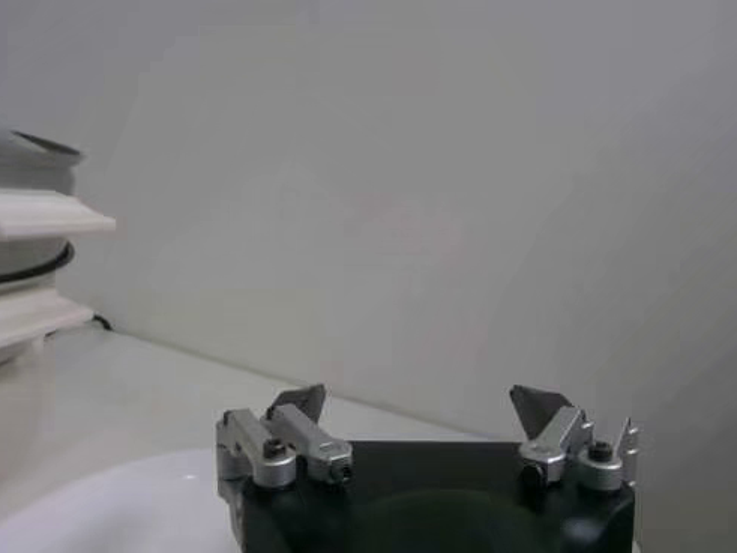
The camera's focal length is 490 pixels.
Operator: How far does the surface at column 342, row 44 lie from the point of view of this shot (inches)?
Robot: ~21.0 inches
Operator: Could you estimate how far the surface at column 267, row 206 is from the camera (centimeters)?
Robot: ~57.4 centimeters
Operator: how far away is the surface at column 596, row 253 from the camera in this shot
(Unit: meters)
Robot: ~0.517 meters
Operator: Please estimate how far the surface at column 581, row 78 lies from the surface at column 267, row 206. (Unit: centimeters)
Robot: ~36.7 centimeters
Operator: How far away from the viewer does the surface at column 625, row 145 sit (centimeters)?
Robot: ~49.7 centimeters
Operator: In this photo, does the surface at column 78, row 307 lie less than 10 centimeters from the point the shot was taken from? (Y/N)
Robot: N
